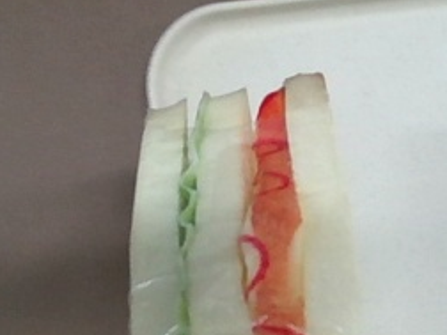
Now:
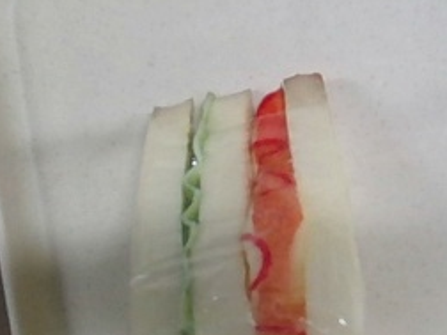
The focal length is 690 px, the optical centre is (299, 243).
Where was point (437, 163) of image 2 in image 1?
out of view
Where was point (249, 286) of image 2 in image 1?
moved
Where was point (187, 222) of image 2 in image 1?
moved
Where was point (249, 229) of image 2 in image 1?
moved
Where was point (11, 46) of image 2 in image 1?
hidden
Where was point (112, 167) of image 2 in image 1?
hidden
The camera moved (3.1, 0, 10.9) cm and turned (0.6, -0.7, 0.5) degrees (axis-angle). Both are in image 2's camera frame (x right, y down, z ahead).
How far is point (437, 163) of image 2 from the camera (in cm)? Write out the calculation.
In image 1: out of view, so can't triangulate
Depth ≈ 19.7 cm
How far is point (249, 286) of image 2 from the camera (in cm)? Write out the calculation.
In image 1: it moved, so can't triangulate
Depth ≈ 14.2 cm
